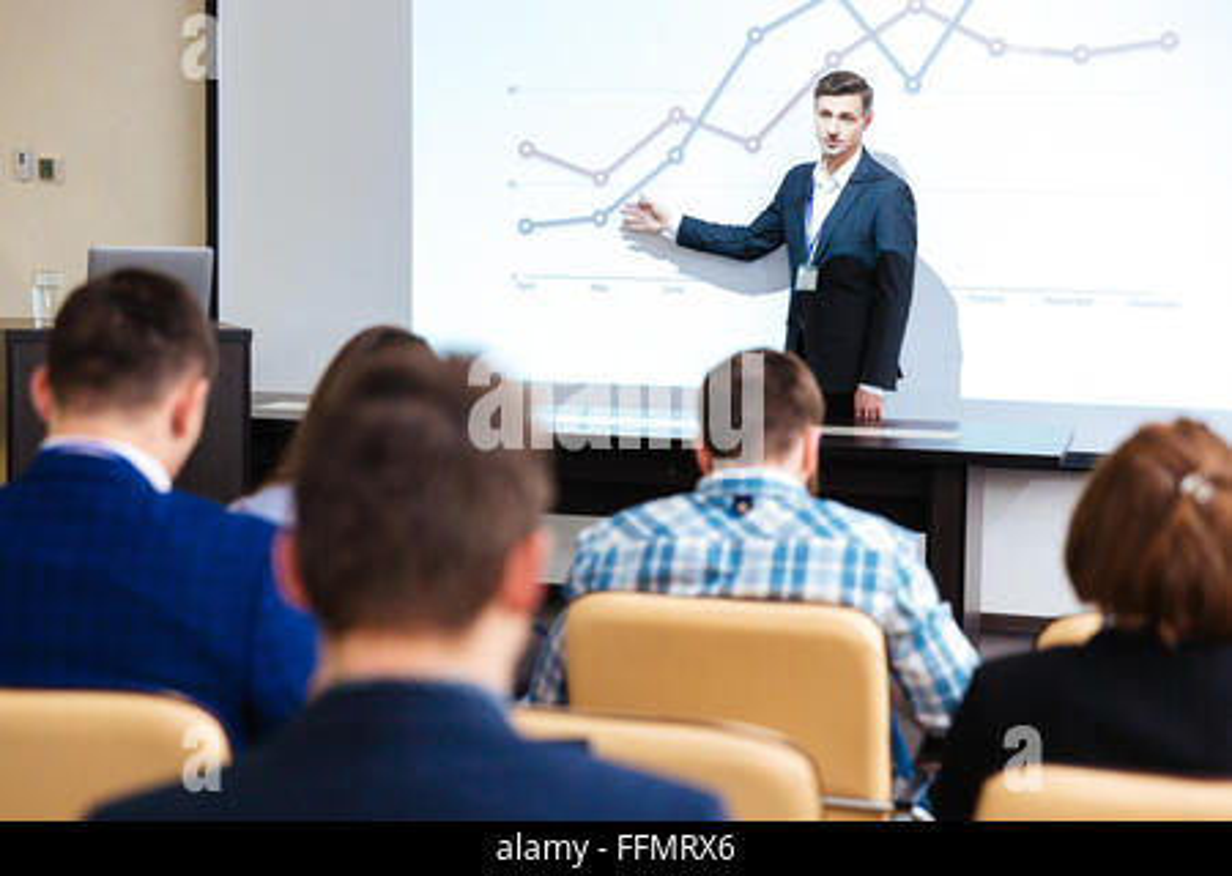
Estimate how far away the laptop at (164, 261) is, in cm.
437.9
